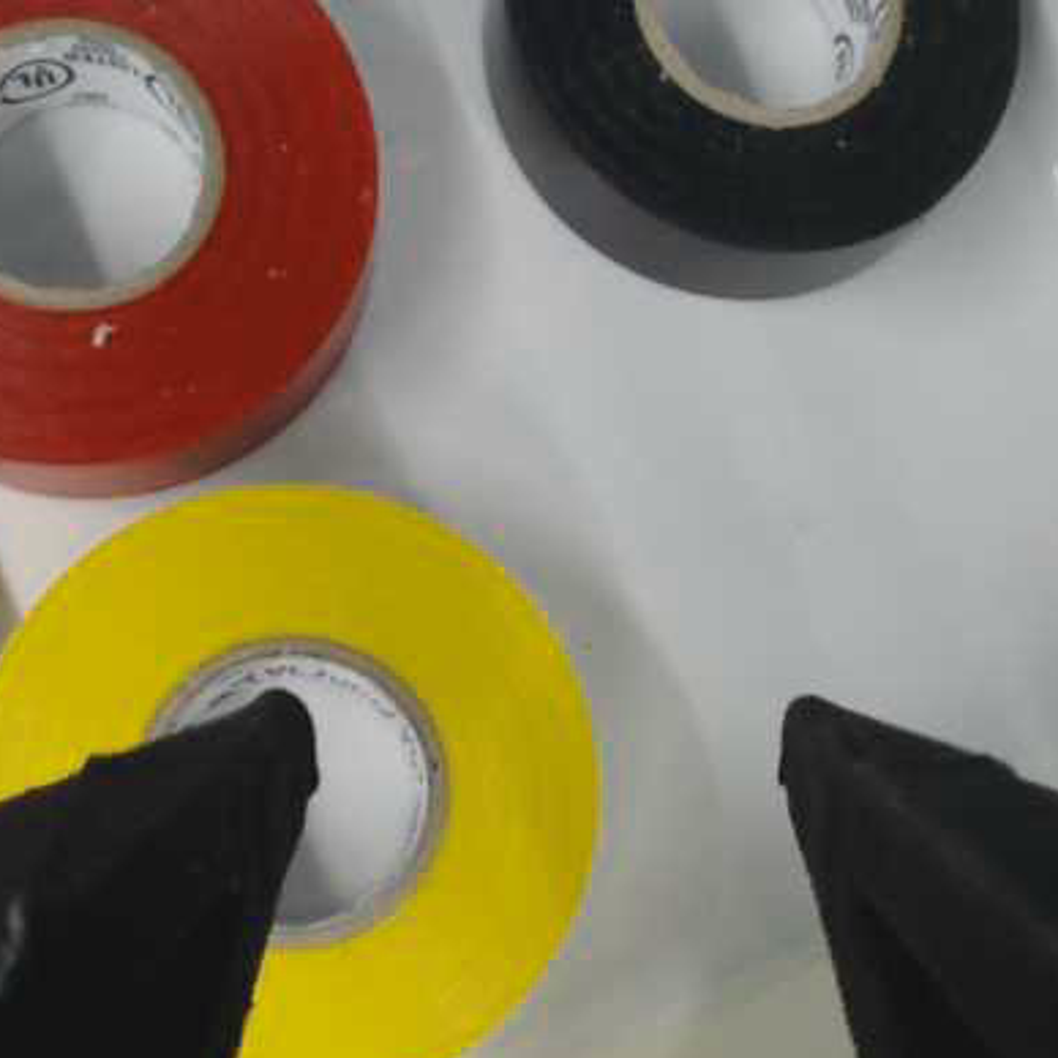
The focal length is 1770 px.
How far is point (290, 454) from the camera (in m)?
0.232
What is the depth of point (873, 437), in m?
0.245
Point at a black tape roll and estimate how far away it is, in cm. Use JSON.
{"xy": [824, 184], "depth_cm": 22.8}
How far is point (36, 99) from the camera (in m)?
0.227
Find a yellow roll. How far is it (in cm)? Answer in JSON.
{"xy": [323, 565], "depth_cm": 21.3}
